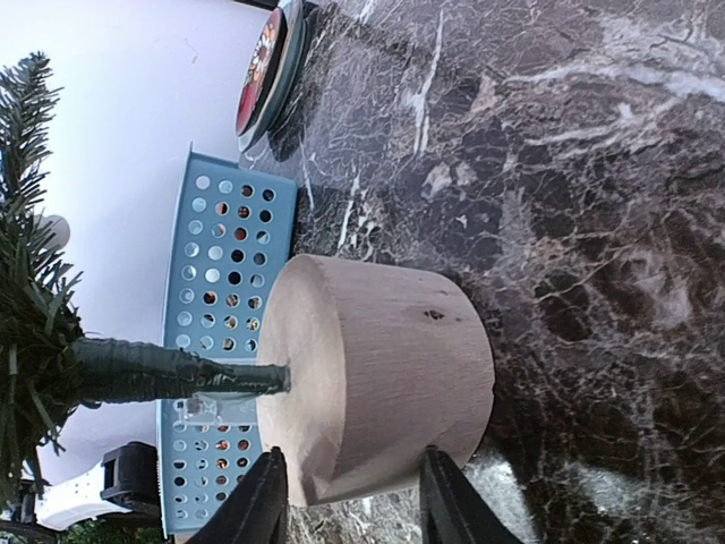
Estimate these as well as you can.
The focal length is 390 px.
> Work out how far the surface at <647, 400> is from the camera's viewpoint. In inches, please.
2.5 in.
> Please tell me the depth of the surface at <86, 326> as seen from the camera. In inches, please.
21.1 in.
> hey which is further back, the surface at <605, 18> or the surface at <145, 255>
The surface at <145, 255>.
